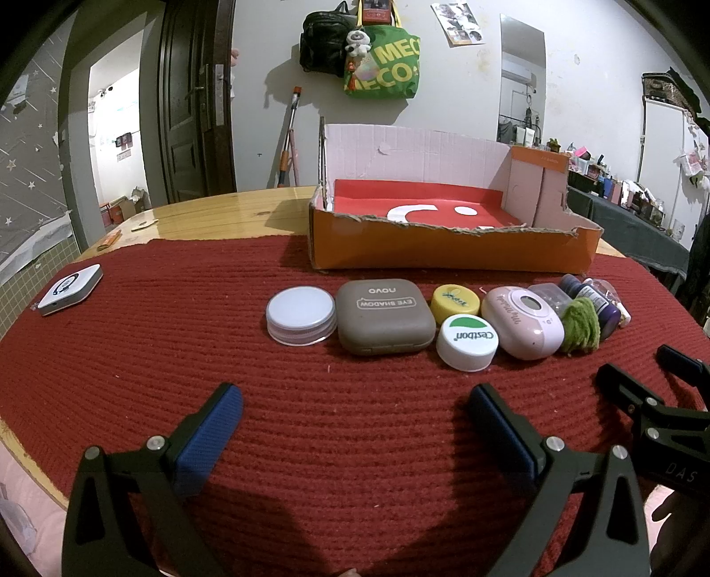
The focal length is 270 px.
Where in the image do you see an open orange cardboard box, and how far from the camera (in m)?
(448, 255), 0.183 m
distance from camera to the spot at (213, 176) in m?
0.800
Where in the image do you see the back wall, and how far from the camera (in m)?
(451, 88), 0.938 m
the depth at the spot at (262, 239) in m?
0.250
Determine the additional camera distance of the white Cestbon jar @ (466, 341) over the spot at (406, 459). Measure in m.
0.032
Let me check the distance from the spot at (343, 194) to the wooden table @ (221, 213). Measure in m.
0.183
